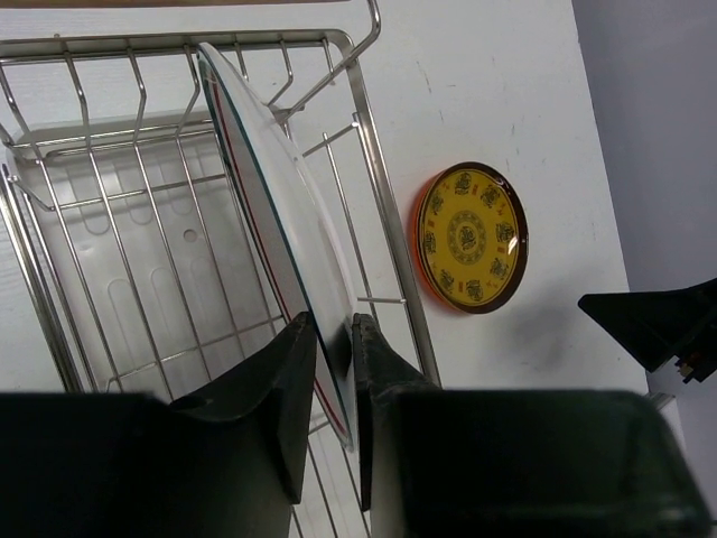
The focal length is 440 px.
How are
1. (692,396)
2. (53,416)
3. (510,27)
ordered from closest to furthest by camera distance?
(53,416)
(510,27)
(692,396)

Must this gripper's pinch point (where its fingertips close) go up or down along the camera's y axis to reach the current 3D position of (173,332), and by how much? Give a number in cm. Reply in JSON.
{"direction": "down", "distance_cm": 2.6}

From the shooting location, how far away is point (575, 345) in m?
0.553

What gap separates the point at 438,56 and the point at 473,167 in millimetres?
124

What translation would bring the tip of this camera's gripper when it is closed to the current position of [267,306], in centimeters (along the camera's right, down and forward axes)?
(-6.1, 1.0, 20.2)

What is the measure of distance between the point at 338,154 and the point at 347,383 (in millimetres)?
288

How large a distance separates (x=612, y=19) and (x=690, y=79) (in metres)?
0.130

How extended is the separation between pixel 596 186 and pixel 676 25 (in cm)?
20.2

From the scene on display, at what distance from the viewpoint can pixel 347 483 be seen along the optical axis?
391 mm

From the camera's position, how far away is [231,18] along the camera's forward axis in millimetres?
349

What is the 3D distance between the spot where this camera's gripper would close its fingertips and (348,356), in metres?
0.012

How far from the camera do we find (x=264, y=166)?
0.436 feet

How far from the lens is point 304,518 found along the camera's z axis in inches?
14.50

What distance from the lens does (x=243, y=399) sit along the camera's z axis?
0.248 feet

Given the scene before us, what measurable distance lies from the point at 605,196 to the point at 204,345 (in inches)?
21.53

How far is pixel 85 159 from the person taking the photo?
29.6 centimetres

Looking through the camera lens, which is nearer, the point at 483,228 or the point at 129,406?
the point at 129,406

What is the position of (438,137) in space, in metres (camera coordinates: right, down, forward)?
(0.091, -0.139, 0.450)

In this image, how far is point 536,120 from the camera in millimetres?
524

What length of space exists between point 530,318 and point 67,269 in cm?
46.1

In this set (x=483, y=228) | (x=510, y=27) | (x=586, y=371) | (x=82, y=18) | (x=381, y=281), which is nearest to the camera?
(x=82, y=18)

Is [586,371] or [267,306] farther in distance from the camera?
[586,371]

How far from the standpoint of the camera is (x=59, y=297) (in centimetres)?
29.0

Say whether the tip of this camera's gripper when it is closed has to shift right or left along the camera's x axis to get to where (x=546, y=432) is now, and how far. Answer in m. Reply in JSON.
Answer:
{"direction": "right", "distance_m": 0.020}

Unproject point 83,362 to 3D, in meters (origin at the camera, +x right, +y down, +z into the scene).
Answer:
(-0.181, 0.060, 0.295)

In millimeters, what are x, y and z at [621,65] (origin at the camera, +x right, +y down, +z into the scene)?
(361, -277, 579)

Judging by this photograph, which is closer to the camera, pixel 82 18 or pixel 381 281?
pixel 82 18
